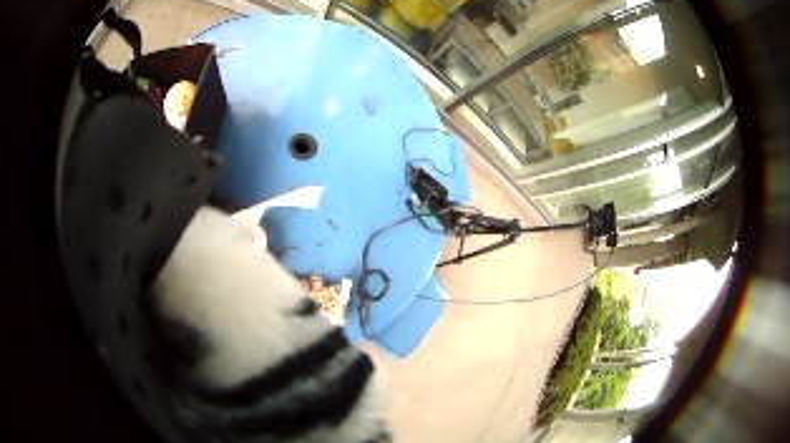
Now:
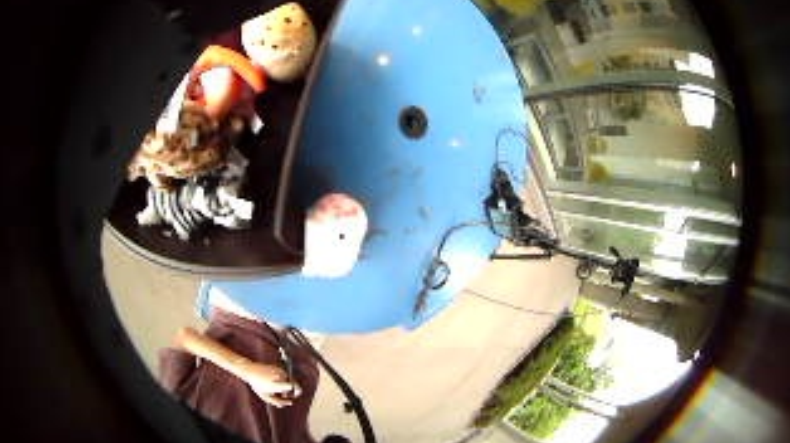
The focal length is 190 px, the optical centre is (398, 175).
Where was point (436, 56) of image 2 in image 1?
[318, 87]
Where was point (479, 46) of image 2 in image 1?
[364, 64]
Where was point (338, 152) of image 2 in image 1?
[242, 185]
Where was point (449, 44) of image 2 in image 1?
[330, 72]
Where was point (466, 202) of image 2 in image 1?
[385, 205]
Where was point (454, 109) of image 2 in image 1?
[344, 125]
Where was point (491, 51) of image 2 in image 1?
[380, 64]
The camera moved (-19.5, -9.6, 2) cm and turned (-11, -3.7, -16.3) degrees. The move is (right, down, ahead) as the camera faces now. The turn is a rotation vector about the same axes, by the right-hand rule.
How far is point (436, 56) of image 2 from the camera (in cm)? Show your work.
Match in image 1: (318, 87)
Lens distortion: too large to triangulate
Depth by eye ≈ 40.6 cm
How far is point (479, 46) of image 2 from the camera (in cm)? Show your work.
Match in image 1: (364, 64)
Lens distortion: too large to triangulate
Depth by eye ≈ 46.4 cm
